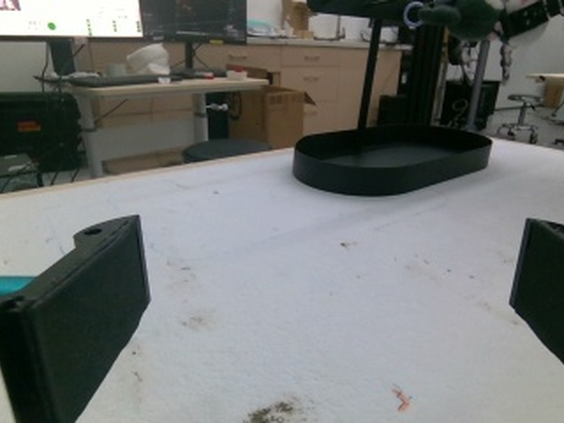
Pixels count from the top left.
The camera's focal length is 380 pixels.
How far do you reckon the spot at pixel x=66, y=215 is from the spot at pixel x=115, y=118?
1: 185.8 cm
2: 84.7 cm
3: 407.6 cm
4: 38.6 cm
1
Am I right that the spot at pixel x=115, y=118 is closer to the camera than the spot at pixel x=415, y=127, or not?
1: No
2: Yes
1
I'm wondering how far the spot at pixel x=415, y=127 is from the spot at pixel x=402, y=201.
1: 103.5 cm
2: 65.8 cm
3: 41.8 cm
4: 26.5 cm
4
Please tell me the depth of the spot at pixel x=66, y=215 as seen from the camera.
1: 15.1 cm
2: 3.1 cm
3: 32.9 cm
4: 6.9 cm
3
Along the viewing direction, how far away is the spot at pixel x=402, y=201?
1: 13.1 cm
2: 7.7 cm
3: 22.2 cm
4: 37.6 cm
4
